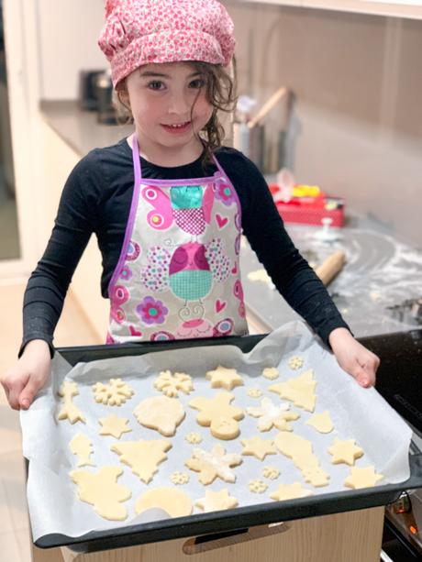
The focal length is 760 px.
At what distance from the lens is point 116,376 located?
107cm

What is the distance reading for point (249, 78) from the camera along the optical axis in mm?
2502

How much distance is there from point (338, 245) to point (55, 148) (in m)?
1.33

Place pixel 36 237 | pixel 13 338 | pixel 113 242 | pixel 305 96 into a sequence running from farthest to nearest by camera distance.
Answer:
pixel 36 237
pixel 13 338
pixel 305 96
pixel 113 242

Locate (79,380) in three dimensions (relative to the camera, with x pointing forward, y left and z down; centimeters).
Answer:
(105, 18, 14)

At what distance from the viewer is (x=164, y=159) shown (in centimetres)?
110

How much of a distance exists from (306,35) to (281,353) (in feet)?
4.29

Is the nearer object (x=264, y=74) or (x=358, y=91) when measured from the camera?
(x=358, y=91)

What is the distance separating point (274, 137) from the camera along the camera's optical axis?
238 centimetres

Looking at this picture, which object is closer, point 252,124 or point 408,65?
point 408,65

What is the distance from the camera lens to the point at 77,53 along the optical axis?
3010mm

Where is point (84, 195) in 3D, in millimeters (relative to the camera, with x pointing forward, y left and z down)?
(1069, 177, -120)

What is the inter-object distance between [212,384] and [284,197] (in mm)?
1074

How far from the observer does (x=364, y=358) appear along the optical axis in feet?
3.31

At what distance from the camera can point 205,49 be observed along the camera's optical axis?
975mm

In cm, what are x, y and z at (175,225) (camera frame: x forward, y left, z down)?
(109, 5, -8)

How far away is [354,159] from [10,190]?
1754 mm

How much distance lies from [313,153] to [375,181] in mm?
323

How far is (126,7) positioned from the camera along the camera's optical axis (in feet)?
3.25

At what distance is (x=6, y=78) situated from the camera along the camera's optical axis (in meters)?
3.04

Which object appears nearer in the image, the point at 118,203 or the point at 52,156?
the point at 118,203

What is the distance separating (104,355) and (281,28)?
4.93ft

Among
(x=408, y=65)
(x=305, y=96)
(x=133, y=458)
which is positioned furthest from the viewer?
(x=305, y=96)
